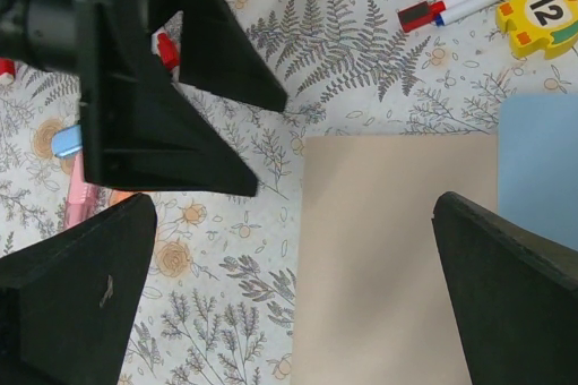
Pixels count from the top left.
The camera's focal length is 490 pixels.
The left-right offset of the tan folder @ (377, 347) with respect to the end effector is 5.1 cm right.
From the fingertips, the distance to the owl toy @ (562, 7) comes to 27.0 cm.
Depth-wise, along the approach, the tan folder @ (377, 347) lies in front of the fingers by 1.7 cm.
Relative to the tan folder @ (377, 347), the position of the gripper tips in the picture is higher.
